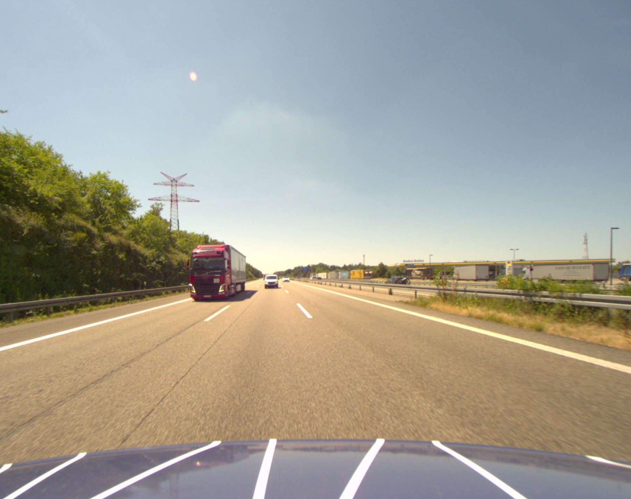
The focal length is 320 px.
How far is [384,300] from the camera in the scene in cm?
1908

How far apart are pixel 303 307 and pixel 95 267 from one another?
1584cm

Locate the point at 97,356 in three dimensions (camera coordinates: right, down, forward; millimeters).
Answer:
(-4883, 2342, 6244)

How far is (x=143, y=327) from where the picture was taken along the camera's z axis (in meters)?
10.0

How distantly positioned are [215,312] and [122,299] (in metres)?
11.6

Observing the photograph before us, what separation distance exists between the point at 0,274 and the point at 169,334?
10.7 m

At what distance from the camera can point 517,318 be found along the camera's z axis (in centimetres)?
1033

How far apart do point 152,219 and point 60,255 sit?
20746mm

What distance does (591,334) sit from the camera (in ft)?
28.0

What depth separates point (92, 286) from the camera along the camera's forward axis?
1961cm

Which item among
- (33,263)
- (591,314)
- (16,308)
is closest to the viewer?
(591,314)

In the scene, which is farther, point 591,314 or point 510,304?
point 510,304

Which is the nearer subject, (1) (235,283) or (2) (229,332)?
(2) (229,332)

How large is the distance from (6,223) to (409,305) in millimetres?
19951

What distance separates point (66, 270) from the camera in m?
17.3

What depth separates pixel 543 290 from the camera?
1063 centimetres

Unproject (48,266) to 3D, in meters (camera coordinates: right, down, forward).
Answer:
(-15.19, 0.90, 16.04)

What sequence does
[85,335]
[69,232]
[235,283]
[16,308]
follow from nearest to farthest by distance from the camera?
[85,335] → [16,308] → [69,232] → [235,283]

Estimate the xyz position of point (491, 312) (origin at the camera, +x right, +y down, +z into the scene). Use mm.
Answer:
(5950, 2239, 11798)

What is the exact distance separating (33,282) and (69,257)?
4055 mm

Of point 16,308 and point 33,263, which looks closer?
point 16,308

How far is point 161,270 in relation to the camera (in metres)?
33.6

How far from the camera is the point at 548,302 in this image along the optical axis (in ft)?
33.8
